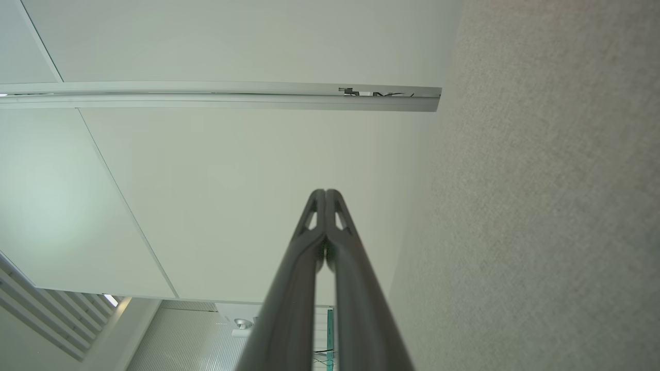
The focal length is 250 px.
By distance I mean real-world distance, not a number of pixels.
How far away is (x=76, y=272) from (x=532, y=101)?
1.71 metres

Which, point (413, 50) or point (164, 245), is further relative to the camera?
point (164, 245)

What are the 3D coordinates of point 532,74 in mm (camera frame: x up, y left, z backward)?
(77, -147, -177)

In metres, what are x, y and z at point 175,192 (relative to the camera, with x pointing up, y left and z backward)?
(-0.041, 0.525, -0.861)

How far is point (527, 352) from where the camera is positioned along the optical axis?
0.17 meters

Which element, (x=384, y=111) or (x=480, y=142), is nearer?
(x=480, y=142)

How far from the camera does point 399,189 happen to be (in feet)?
2.69

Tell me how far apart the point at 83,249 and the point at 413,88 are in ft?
4.64

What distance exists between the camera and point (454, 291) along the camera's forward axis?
0.916 ft

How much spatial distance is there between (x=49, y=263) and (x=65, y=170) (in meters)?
0.61

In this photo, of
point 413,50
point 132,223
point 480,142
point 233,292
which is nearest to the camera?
point 480,142

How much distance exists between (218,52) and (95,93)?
384 mm

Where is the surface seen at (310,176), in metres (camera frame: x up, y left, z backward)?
(0.015, 0.057, -0.802)

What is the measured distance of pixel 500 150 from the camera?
0.688ft

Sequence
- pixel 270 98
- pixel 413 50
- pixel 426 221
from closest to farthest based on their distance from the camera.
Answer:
pixel 426 221
pixel 413 50
pixel 270 98

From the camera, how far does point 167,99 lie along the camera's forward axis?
0.67 meters

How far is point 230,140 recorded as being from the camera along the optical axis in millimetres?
740

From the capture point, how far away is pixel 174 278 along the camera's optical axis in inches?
45.72

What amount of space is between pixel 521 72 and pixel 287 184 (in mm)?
699

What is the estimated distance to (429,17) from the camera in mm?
545

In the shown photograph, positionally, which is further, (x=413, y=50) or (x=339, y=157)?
(x=339, y=157)

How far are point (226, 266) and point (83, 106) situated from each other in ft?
2.43

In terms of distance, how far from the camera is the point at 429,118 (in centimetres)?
67.1
